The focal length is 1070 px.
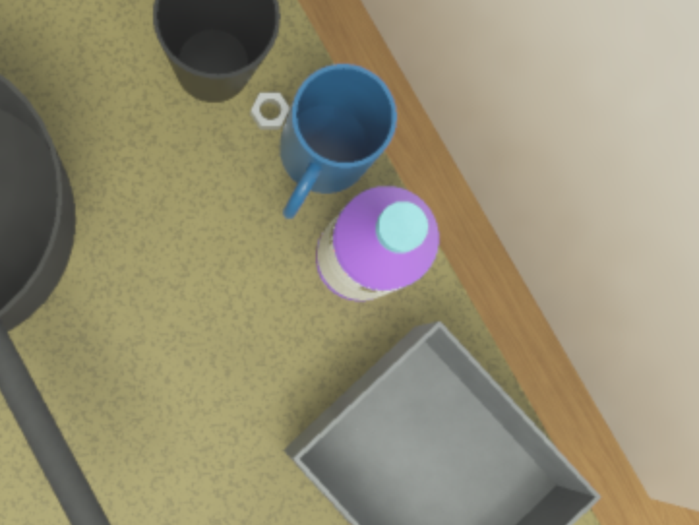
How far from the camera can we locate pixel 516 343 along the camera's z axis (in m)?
1.496

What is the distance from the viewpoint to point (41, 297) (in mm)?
759

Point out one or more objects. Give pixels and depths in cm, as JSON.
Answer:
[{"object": "cup", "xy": [215, 24], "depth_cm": 82.1}, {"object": "mug", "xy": [335, 130], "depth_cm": 83.6}]

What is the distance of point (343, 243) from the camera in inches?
27.70

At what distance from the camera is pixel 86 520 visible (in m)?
0.646

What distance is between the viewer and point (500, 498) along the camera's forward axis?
0.825 meters

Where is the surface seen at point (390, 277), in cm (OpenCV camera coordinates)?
(2.6, 1.0, 70.1)

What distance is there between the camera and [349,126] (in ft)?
2.748

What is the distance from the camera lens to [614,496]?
1.493 m

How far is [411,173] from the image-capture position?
149.9 centimetres
